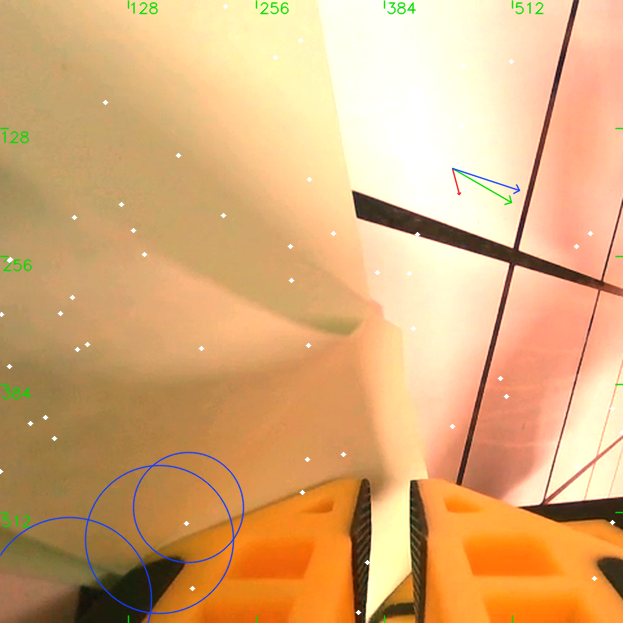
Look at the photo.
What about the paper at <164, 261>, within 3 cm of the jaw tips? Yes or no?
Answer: No.
